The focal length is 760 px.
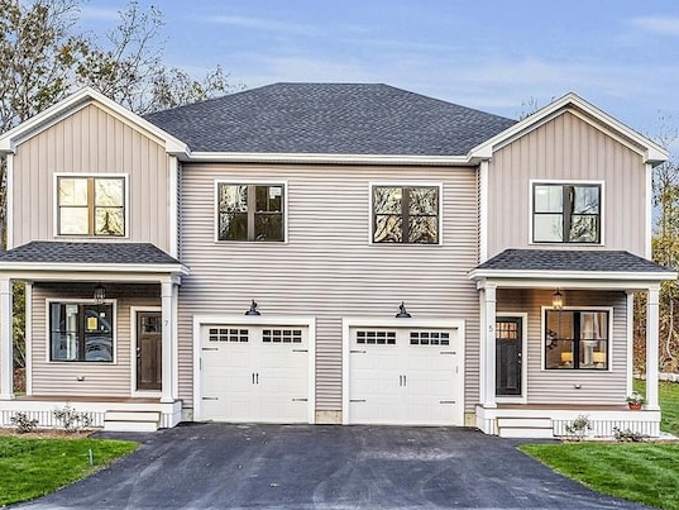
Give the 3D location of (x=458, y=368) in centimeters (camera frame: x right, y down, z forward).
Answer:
(261, 250, 1678)

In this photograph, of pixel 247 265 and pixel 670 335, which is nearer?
pixel 247 265

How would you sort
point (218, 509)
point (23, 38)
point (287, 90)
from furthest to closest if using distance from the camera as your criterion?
point (23, 38)
point (287, 90)
point (218, 509)

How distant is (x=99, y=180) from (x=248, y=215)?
335 centimetres

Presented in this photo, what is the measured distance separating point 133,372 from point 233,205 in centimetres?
430

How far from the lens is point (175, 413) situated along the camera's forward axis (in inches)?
629

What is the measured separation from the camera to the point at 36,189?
16.6 m

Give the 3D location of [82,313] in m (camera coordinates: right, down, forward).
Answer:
(-5.76, 1.31, 17.01)

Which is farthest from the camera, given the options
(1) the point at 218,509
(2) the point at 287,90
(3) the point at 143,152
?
(2) the point at 287,90

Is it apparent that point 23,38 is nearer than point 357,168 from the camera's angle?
No

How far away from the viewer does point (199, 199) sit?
16857 millimetres

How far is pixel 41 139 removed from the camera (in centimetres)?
1661

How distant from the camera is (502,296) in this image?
17.0 metres

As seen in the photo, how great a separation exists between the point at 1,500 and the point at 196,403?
22.6 feet

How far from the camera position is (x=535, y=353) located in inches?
664

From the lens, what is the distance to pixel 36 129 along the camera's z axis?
652 inches

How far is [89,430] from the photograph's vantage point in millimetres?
14930

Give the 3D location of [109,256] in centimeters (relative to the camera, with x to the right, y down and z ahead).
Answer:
(-480, 3, 1582)

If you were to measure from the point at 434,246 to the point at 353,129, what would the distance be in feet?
11.7

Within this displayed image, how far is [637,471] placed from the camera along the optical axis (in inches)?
466

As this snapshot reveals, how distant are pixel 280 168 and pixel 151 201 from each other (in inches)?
115

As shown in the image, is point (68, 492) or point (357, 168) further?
point (357, 168)

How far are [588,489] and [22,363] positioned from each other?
21924 mm
